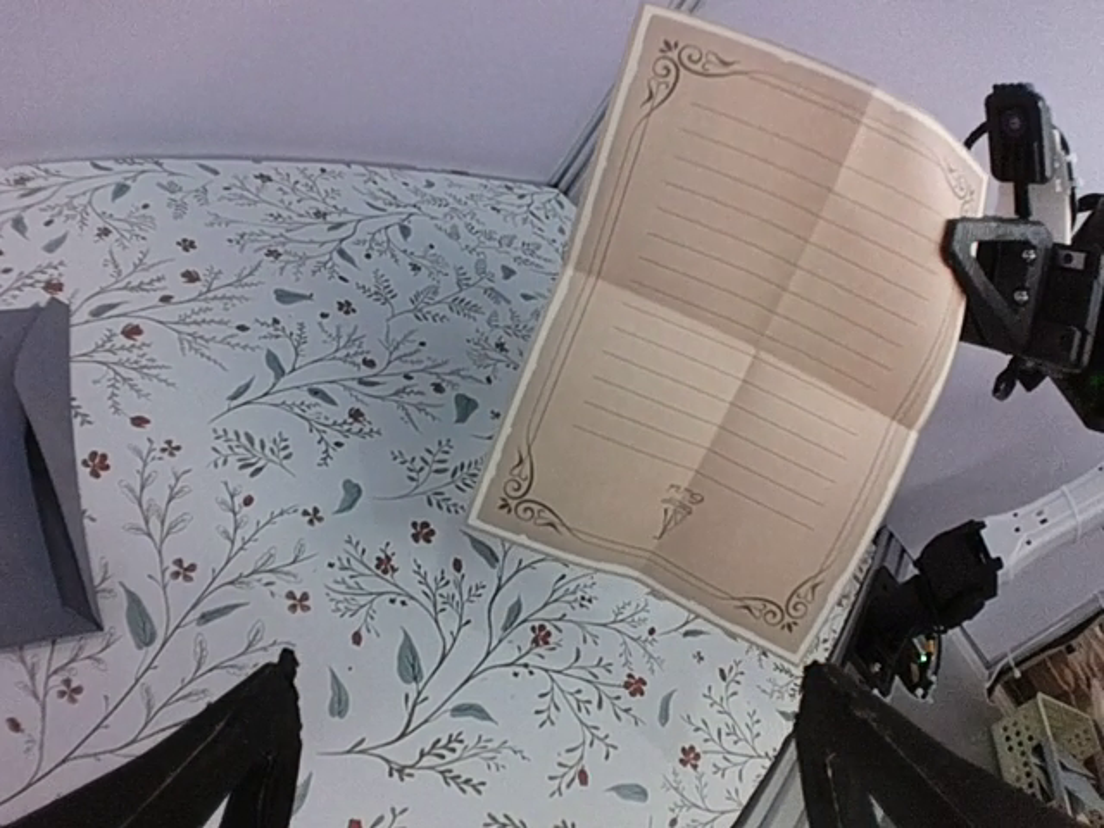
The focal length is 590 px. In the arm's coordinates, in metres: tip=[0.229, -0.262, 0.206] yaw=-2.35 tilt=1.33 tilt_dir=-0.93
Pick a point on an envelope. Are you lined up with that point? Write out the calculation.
Envelope: pixel (47, 590)
Going straight down, the gripper lands at: (313, 807)
Gap right in the image ~ -0.149 m
Gap up in the image ~ 0.053 m
Image right, in the arm's axes = (cos(yaw), sin(yaw)) = (cos(-2.35), sin(-2.35)) = (-0.703, -0.711)
Image up, in the arm's axes = (-sin(yaw), cos(yaw)) = (0.711, -0.703)
Move = gap right * image right + gap up * image up = -0.149 * (-0.703, -0.711) + 0.053 * (0.711, -0.703) = (0.142, 0.069) m
Goal = tip + move = (0.229, -0.262) + (0.142, 0.069) = (0.371, -0.193) m
Distance to move = sqrt(0.142**2 + 0.069**2) = 0.158 m
Lined up (within 0.02 m)? 0.158 >= 0.02, so no
